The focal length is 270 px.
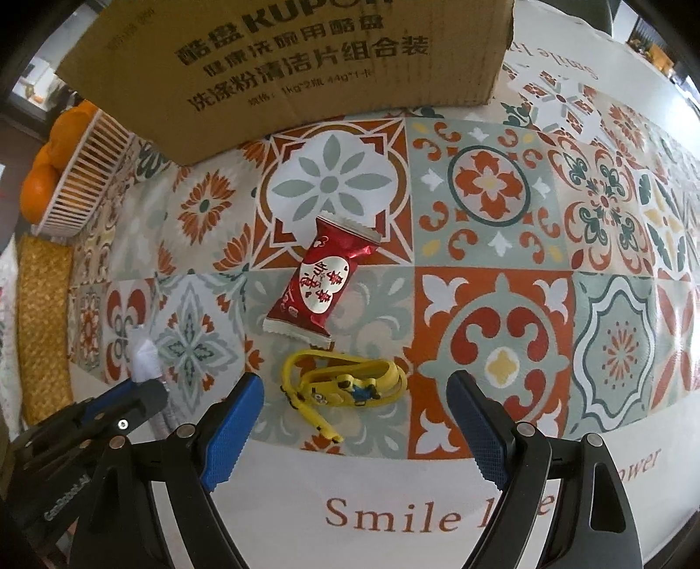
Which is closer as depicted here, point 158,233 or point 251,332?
point 251,332

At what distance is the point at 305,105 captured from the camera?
130 millimetres

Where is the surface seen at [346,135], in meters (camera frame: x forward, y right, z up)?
(0.146, -0.005, 0.104)

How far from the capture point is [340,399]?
11.5 centimetres

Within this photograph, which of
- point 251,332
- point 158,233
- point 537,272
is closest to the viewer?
point 537,272

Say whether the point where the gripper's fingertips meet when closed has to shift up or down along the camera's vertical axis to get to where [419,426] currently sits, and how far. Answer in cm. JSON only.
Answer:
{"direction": "down", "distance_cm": 2.7}

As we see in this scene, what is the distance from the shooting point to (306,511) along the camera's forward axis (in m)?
0.128

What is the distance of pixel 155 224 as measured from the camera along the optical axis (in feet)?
0.563

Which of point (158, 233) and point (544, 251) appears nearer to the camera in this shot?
point (544, 251)

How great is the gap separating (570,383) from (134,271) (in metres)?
0.321

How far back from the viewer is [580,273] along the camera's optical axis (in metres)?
0.113

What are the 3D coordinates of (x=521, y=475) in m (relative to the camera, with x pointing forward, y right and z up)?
(0.049, 0.044, -0.045)

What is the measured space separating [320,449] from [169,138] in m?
0.218

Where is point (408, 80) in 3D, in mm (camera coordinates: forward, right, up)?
(112, 31, 125)

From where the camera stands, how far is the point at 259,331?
0.470 ft

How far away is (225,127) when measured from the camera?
0.438ft

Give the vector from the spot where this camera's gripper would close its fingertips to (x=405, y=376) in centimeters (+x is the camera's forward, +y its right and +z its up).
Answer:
(-0.5, 2.3, 0.1)

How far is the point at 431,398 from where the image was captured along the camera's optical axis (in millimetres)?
124

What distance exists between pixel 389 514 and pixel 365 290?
130mm

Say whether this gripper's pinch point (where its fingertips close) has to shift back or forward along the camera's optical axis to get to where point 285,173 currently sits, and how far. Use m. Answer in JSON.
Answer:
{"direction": "forward", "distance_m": 0.020}

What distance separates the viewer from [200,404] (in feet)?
0.483

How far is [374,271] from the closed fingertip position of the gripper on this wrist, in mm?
53

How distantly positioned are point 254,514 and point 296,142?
0.253 m

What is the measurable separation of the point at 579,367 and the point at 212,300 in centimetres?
22.2

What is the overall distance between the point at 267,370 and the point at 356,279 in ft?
0.229

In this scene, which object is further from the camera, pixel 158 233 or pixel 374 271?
pixel 158 233

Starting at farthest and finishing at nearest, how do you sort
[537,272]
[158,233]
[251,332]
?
[158,233]
[251,332]
[537,272]
